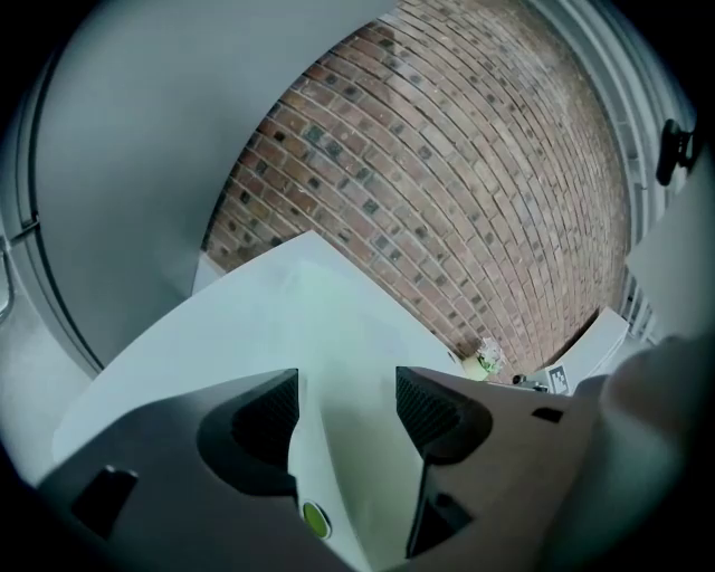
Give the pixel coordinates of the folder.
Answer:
[345,469]

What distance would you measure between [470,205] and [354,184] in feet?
1.267

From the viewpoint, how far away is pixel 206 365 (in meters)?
0.105

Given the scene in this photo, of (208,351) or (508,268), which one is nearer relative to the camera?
(208,351)

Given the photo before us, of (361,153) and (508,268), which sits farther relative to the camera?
(508,268)

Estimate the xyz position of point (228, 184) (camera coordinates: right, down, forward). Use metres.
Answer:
(-0.447, -0.360, 0.463)

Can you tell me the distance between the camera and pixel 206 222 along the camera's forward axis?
445mm

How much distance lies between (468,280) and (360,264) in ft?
1.403

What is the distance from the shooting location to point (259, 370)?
0.455 ft

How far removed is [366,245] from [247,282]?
0.416 metres

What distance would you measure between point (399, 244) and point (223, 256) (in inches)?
26.90

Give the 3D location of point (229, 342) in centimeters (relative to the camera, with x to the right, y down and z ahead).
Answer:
(-11.9, 5.4, 13.5)

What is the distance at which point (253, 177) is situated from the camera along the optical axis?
456 mm

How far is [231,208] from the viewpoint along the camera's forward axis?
1.644 ft

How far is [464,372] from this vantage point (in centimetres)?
63.7

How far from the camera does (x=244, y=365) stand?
0.131m

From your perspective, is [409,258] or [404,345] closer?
[404,345]

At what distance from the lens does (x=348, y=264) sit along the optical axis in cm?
52.2
